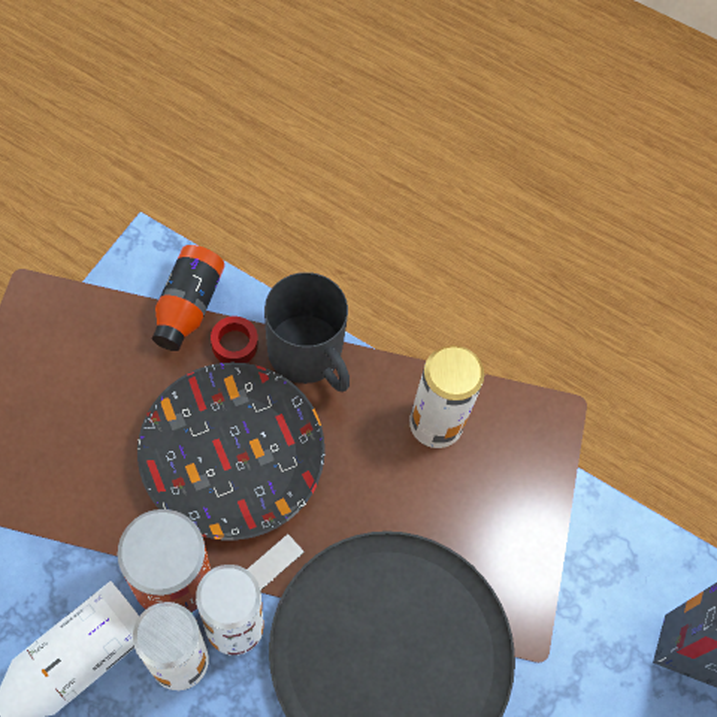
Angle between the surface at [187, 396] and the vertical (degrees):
52
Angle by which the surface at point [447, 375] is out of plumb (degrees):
90
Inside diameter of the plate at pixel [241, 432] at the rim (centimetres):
17
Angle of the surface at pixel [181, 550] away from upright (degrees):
90
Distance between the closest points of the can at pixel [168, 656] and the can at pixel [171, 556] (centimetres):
1
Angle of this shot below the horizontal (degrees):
66
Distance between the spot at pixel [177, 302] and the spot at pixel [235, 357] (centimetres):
8
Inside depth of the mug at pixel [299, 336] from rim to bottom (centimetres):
9
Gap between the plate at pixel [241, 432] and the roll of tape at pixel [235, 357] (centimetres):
1
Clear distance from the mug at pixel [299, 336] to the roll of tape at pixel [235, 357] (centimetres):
1
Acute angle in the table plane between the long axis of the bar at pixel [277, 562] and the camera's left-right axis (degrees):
43
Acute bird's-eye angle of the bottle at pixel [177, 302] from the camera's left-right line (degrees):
72
